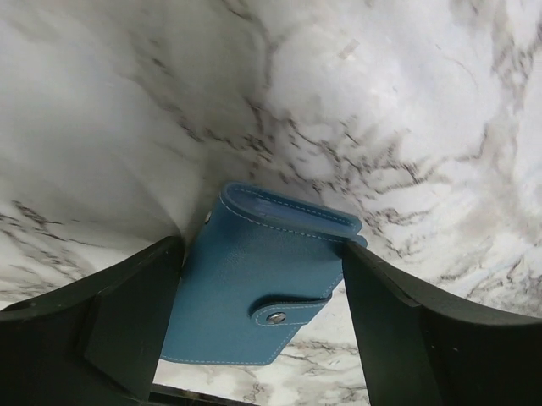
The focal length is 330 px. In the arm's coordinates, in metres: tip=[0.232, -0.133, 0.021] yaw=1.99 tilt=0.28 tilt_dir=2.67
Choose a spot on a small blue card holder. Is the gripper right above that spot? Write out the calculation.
Small blue card holder: pixel (262, 271)
Going straight down, the gripper lands at: (259, 248)
Error right in the picture: about -0.001 m
Error up in the picture: about -0.004 m
Picture right, in the arm's axes = (cos(yaw), sin(yaw)) = (cos(1.99), sin(1.99)) = (-0.407, 0.913)
Picture up, in the arm's axes = (-sin(yaw), cos(yaw)) = (-0.913, -0.407)
Move = error right * picture right + error up * picture up = -0.001 * (-0.407, 0.913) + (-0.004) * (-0.913, -0.407) = (0.004, 0.001) m
New position = tip + move = (0.232, -0.133) + (0.004, 0.001) = (0.236, -0.132) m
Distance to move = sqrt(0.004^2 + 0.001^2) = 0.004 m
Lined up (within 0.02 m)? 0.004 < 0.02, so yes
